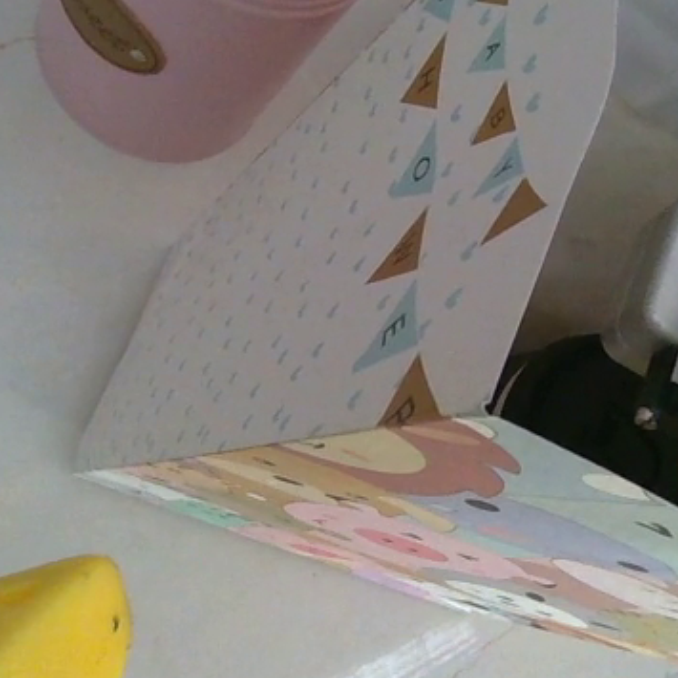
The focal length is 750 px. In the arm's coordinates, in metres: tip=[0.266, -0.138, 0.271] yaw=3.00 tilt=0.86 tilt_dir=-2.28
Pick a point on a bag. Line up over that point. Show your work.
Bag: at (381, 235)
Spot straight below the gripper: (99, 533)
Error right in the picture ≈ 0.013 m
Error up in the picture ≈ 0.060 m
Picture right, in the arm's axes = (cos(yaw), sin(yaw)) = (cos(3.00), sin(3.00)) = (-0.990, 0.141)
Picture up, in the arm's axes = (-sin(yaw), cos(yaw)) = (-0.141, -0.990)
Move = error right · picture right + error up · picture up = 0.013 · (-0.990, 0.141) + 0.060 · (-0.141, -0.990) = (-0.021, -0.058) m
Target = tip + move = (0.266, -0.138) + (-0.021, -0.058) = (0.245, -0.196) m
Distance to move = √((-0.021)² + (-0.058)²) = 0.062 m
Lined up before the move (within 0.02 m)? 0.062 ≥ 0.02, so no
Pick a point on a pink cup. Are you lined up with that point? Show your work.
Pink cup: at (169, 27)
Spot straight below the gripper: (99, 533)
Error right in the picture ≈ -0.009 m, ignoring height (the point only appears right of the landing spot because of the viewpoint)
Error up in the picture ≈ 0.164 m
Picture right, in the arm's axes = (cos(yaw), sin(yaw)) = (cos(3.00), sin(3.00)) = (-0.990, 0.141)
Picture up, in the arm's axes = (-sin(yaw), cos(yaw)) = (-0.141, -0.990)
Move = error right · picture right + error up · picture up = -0.009 · (-0.990, 0.141) + 0.164 · (-0.141, -0.990) = (-0.014, -0.164) m
Target = tip + move = (0.266, -0.138) + (-0.014, -0.164) = (0.252, -0.302) m
Distance to move = √((-0.014)² + (-0.164)²) = 0.165 m
Lined up (within 0.02 m)? 0.165 ≥ 0.02, so no
